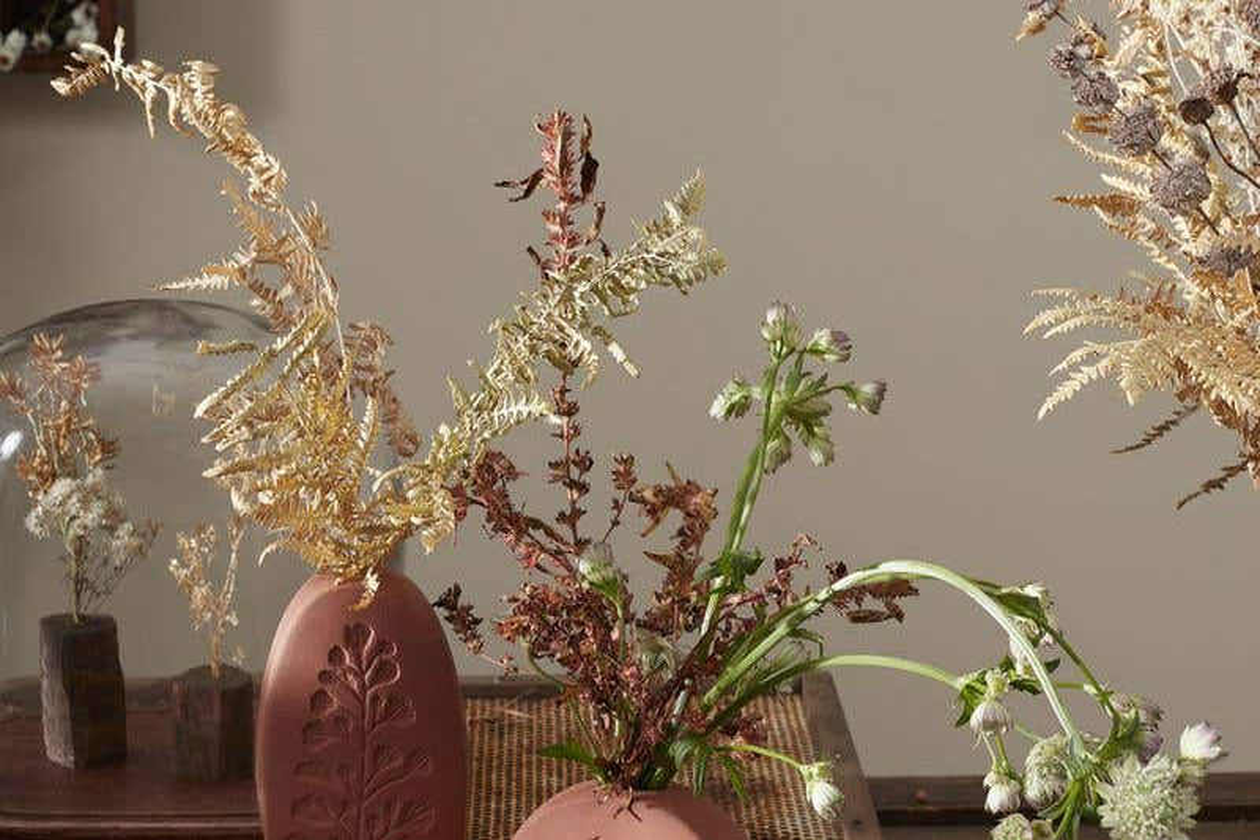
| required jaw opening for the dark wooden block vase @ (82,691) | 0.04 metres |
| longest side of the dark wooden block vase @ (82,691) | 0.07 metres |
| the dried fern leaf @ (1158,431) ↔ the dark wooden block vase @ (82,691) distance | 0.52 metres |
